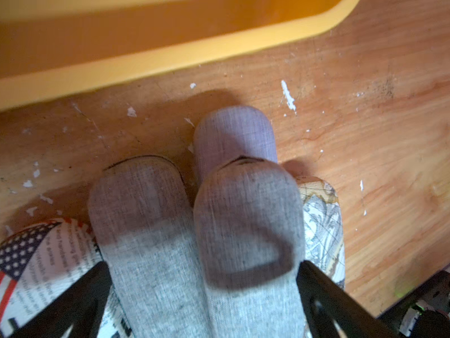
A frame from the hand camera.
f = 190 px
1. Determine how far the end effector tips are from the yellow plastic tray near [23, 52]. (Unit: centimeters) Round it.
Around 16 cm, I'd say.
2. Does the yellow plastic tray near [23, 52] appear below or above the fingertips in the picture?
In the picture, the yellow plastic tray near [23, 52] is above the fingertips.
